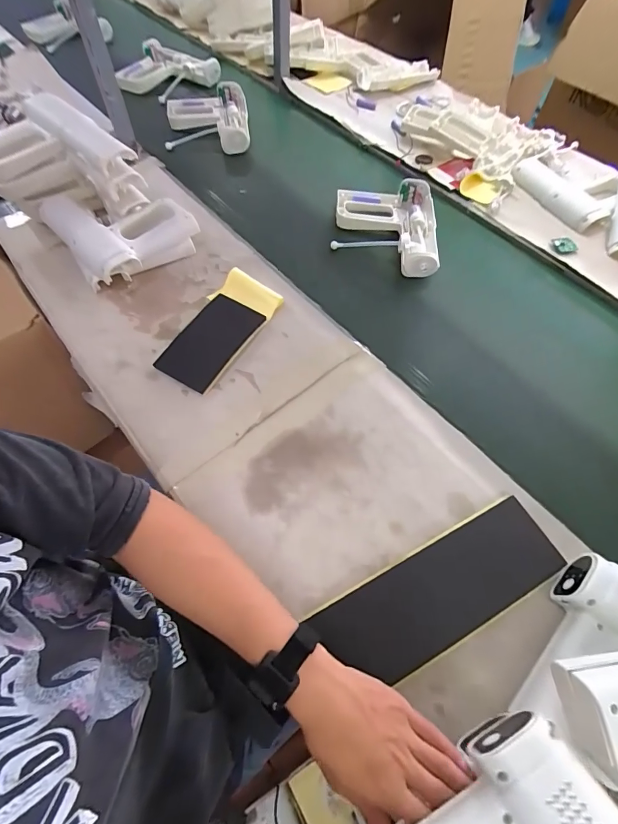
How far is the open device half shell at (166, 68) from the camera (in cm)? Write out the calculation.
Edges: (115, 77), (220, 68)
Actual size ≈ 26.4 cm
Apparent size = √((220 - 115)² + (77 - 68)²) = 105 px
Focal length ≈ 390 px
Distance from the camera = focal length · actual size / apparent size = 390 · 26.4 / 105 = 98.1 cm
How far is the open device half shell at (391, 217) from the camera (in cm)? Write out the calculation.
Edges: (330, 245), (437, 244)
Actual size ≈ 19.7 cm
Apparent size = √((437 - 330)² + (245 - 244)²) = 107 px
Distance from the camera = focal length · actual size / apparent size = 390 · 19.7 / 107 = 71.8 cm
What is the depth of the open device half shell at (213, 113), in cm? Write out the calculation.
Edges: (167, 117), (248, 117)
Actual size ≈ 18.5 cm
Apparent size = 248 - 167 = 81 px
Distance from the camera = focal length · actual size / apparent size = 390 · 18.5 / 81 = 89.1 cm
